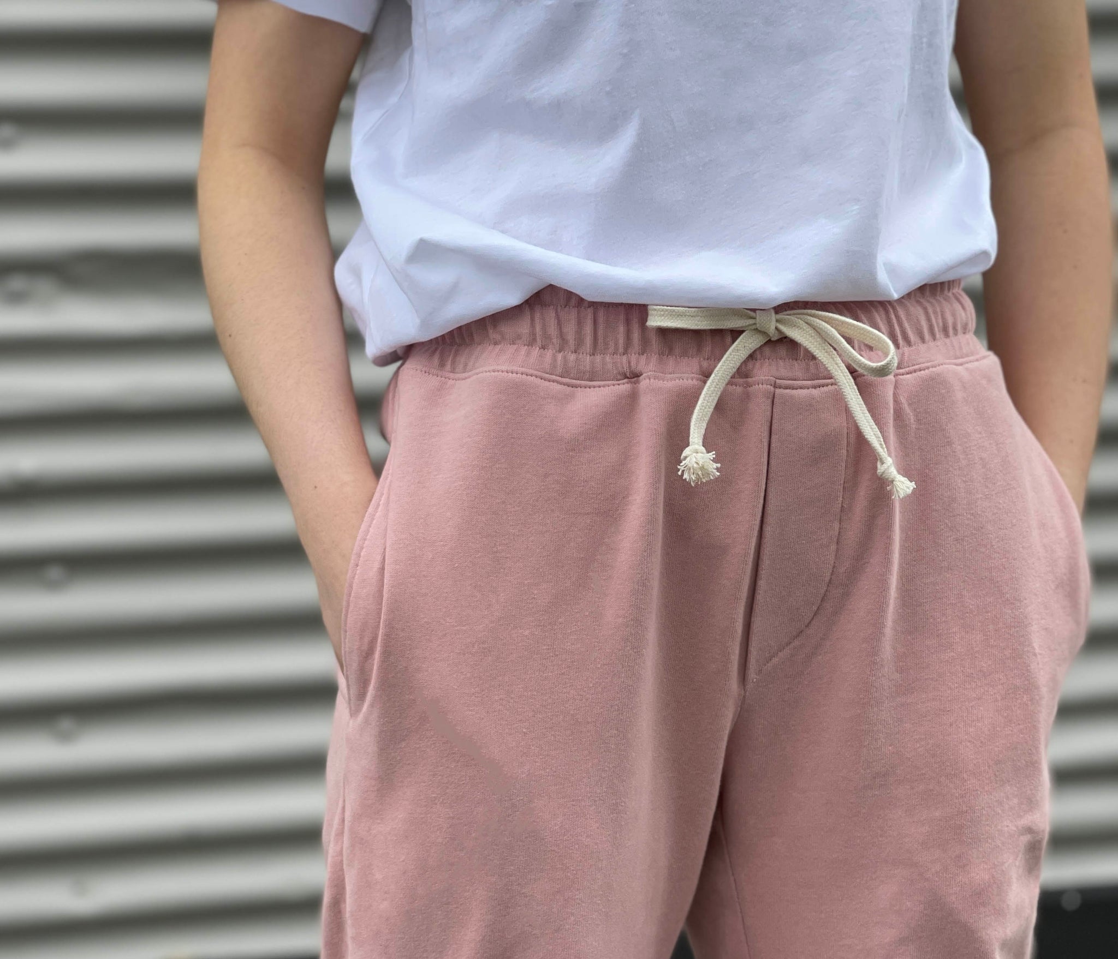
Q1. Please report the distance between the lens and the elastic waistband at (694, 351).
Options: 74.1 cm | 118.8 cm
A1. 74.1 cm

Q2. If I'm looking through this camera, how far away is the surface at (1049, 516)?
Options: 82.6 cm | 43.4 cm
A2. 82.6 cm

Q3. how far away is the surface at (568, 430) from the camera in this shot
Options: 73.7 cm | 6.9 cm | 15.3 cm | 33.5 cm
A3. 73.7 cm

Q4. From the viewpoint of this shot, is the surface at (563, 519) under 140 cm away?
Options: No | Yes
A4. Yes

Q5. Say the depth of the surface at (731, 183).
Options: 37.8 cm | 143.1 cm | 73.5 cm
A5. 73.5 cm

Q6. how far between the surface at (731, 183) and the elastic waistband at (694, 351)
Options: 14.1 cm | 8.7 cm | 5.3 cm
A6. 8.7 cm

